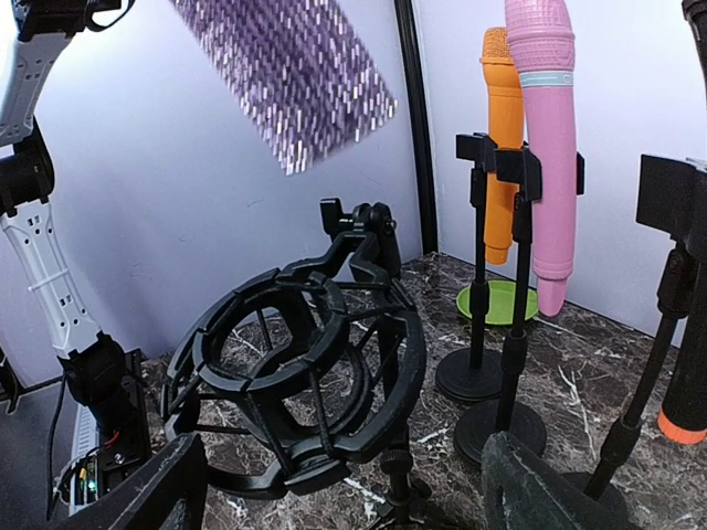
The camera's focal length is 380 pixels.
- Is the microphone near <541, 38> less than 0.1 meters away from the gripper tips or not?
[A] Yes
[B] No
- B
